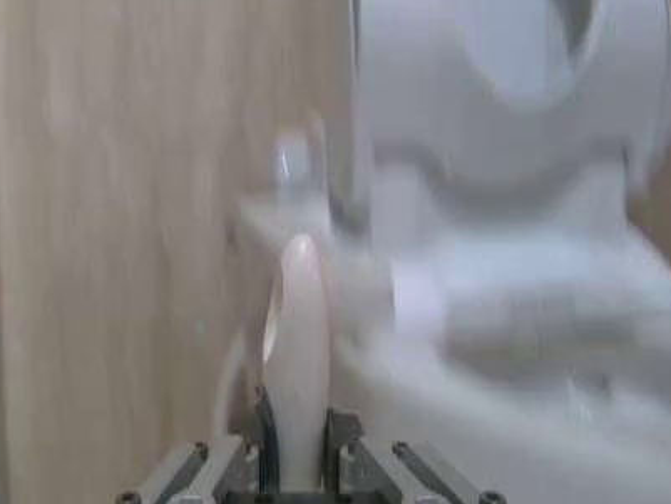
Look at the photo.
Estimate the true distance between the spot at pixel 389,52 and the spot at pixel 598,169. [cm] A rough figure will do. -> ~26 centimeters.
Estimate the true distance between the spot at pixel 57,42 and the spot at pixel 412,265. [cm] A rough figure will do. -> ~53 centimeters.
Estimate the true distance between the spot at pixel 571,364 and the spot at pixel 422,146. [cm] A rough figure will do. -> ~23 centimeters.
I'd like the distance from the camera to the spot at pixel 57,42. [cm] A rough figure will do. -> ~71 centimeters.
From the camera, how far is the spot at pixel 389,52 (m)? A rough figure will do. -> ~0.53 meters.
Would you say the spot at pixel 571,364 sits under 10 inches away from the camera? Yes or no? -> No.
